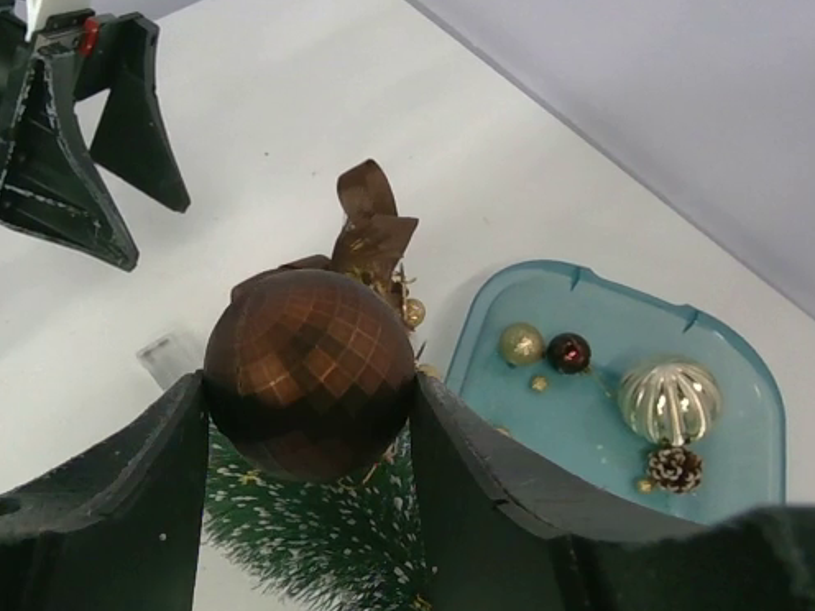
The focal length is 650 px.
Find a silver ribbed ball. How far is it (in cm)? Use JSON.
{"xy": [667, 396], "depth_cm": 50.2}
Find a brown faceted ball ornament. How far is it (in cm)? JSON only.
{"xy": [311, 358], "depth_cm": 13.2}
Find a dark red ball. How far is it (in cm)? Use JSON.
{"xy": [569, 350], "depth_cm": 55.5}
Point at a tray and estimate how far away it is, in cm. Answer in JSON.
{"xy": [569, 421], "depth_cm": 55.7}
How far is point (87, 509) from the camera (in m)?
0.07
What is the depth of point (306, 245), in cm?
62.5
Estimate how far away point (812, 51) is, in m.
0.53
